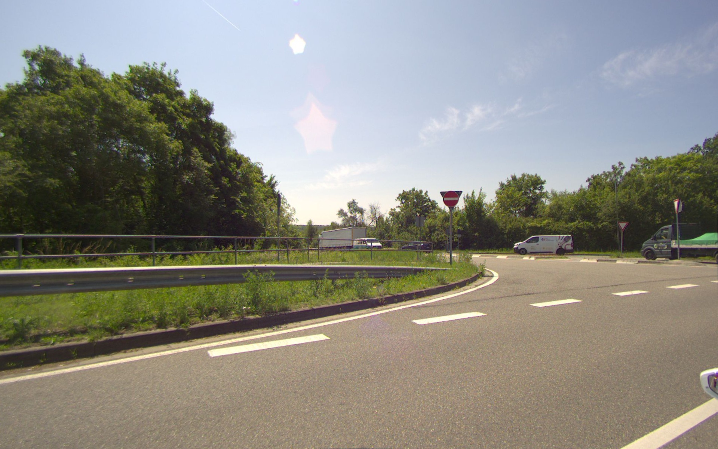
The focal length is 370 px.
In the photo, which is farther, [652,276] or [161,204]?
[161,204]

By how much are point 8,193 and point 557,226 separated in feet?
146

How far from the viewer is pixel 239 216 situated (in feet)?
81.5

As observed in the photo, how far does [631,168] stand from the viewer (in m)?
41.6

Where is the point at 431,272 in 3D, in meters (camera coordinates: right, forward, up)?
(1.98, 10.41, -1.22)

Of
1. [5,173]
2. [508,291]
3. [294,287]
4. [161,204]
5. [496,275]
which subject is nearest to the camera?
[294,287]

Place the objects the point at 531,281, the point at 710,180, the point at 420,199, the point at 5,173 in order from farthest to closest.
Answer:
the point at 420,199
the point at 710,180
the point at 5,173
the point at 531,281

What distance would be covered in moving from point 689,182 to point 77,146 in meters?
59.9

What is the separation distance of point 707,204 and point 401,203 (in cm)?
3651

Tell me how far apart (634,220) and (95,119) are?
4850 centimetres

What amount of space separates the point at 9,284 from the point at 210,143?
2326 cm

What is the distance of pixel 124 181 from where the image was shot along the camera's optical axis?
18.9 meters

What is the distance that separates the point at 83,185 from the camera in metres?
18.4

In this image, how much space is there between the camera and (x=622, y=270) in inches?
546

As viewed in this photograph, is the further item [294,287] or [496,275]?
[496,275]

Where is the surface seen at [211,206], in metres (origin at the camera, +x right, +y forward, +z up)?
(-9.76, 23.96, 1.28)

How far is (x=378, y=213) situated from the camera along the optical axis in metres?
71.6

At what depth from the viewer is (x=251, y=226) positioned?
26947 millimetres

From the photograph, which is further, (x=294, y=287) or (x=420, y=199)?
(x=420, y=199)

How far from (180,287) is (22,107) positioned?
16618 mm

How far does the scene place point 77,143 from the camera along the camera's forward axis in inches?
685

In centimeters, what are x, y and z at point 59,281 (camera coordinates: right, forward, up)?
(-389, 474, -67)

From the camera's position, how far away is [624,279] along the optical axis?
1096 cm
